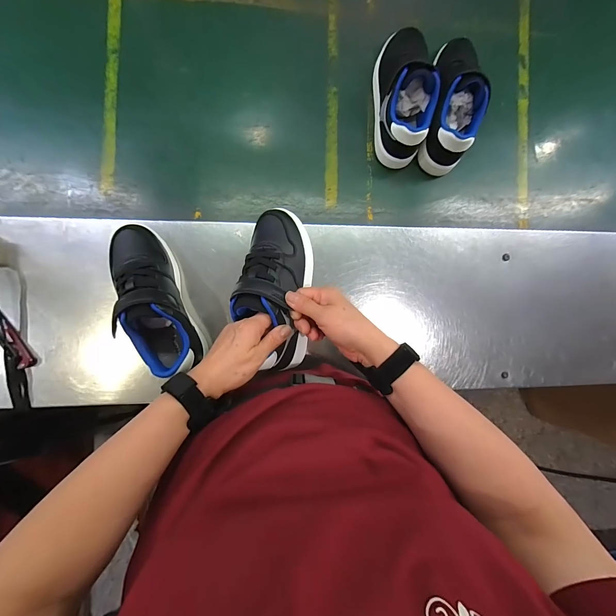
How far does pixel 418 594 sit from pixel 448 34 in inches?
29.45

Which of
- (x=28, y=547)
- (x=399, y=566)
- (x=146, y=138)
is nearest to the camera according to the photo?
(x=399, y=566)

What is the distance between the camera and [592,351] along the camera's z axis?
51.6 cm

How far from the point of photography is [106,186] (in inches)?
18.07

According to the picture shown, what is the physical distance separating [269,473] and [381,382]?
0.150m

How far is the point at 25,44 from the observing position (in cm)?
43.5

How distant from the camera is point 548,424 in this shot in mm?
1291

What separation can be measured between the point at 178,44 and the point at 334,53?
25.7 centimetres

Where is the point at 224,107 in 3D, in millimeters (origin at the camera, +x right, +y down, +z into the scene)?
(-145, -348, 516)

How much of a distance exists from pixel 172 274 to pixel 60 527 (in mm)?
284

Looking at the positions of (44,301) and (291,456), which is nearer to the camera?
(291,456)

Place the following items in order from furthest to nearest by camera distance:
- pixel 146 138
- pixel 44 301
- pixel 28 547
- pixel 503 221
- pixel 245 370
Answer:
pixel 503 221, pixel 146 138, pixel 44 301, pixel 245 370, pixel 28 547

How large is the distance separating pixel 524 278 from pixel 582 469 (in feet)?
4.405

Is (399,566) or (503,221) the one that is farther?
(503,221)

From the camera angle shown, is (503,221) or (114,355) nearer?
(114,355)

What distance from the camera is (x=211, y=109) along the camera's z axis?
1.675 feet

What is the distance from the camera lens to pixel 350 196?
0.501 meters

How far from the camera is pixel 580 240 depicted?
0.513 meters

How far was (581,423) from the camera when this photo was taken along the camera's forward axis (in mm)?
1125

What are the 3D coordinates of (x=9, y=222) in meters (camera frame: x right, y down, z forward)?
(-0.417, -0.119, 0.415)

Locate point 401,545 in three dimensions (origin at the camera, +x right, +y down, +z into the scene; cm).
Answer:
(5.5, 14.0, 17.5)

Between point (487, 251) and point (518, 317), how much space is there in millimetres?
126

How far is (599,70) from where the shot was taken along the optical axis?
603 mm
